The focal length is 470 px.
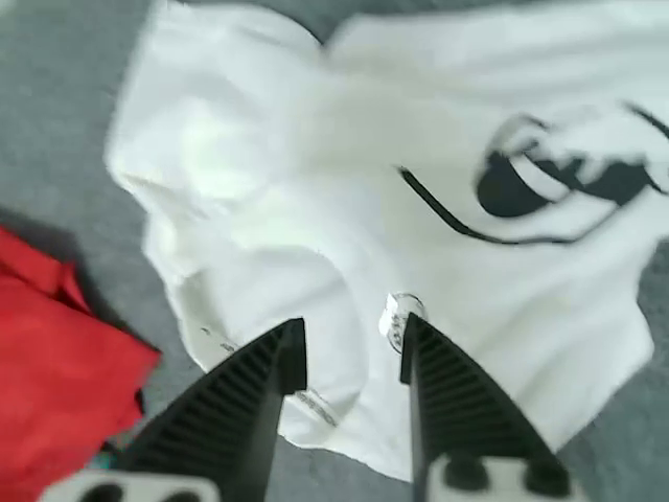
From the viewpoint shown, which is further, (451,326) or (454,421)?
(451,326)

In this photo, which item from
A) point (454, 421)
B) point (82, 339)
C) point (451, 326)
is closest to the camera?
point (454, 421)

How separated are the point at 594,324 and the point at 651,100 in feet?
0.37

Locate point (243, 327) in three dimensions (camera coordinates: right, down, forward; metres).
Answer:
(-0.049, 0.040, 0.254)

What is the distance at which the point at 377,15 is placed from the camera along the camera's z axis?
0.814 feet

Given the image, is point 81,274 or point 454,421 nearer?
point 454,421

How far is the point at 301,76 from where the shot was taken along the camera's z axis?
253mm

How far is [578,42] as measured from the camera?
234 mm

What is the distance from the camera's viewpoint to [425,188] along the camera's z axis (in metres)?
0.24

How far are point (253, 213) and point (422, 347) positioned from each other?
0.15 meters

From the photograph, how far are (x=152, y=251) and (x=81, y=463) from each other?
0.381 feet

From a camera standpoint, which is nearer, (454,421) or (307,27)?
(454,421)

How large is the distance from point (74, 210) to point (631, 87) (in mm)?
300

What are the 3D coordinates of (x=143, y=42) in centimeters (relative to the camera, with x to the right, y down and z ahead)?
(-10.6, -11.8, 26.5)

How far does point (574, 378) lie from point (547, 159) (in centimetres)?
10.9

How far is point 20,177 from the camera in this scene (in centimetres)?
27.4

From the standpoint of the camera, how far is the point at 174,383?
261mm

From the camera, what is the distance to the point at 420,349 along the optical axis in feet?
0.38

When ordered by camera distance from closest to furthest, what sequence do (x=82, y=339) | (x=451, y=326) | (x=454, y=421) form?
(x=454, y=421)
(x=451, y=326)
(x=82, y=339)

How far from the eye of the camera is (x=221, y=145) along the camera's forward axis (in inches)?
10.18

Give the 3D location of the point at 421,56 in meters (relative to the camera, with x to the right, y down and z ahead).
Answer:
(0.046, -0.101, 0.245)

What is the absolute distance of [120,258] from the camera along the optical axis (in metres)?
0.27

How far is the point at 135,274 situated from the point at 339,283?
11.5 centimetres
